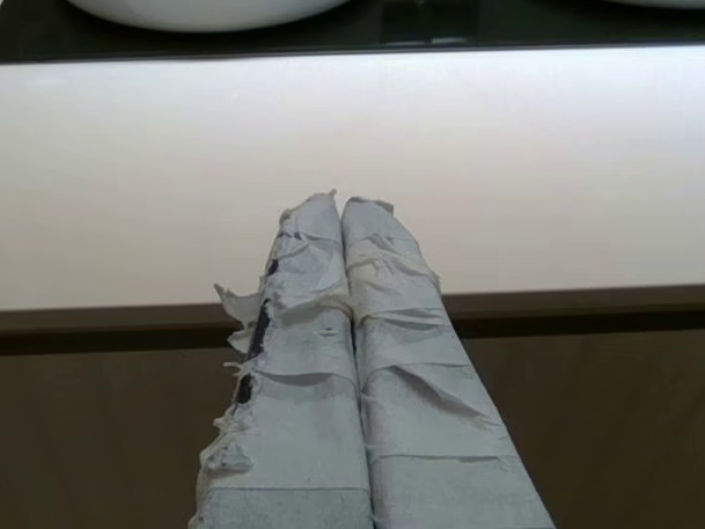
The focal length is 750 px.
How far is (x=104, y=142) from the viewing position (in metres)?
0.513

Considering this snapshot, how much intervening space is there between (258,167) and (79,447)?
217mm

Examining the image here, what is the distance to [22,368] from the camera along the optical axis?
1.391ft

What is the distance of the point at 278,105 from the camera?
1.824ft

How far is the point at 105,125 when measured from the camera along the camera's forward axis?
20.85 inches

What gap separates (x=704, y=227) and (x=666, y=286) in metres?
0.063

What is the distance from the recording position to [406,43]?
631 millimetres

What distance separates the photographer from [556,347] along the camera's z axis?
0.460 metres

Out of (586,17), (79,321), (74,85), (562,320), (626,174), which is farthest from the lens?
(586,17)

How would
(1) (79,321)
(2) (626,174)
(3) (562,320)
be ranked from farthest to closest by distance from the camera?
1. (2) (626,174)
2. (3) (562,320)
3. (1) (79,321)

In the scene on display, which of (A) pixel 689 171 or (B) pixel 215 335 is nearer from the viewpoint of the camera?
(B) pixel 215 335

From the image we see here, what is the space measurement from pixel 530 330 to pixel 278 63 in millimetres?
296

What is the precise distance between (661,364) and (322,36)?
1.196 ft

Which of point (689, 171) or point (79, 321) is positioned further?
point (689, 171)

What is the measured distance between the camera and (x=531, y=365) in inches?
18.37

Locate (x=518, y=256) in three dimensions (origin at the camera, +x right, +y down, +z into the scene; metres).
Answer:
(0.094, -0.005, 0.447)

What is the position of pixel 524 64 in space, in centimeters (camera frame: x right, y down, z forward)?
(13.4, -15.8, 61.5)

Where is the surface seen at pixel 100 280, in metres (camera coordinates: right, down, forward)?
(-0.142, 0.009, 0.415)

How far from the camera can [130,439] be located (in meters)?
0.475

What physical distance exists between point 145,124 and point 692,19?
0.478 meters

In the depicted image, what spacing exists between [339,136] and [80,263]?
202mm

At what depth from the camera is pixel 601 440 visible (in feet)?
1.725

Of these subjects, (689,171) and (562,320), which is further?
(689,171)
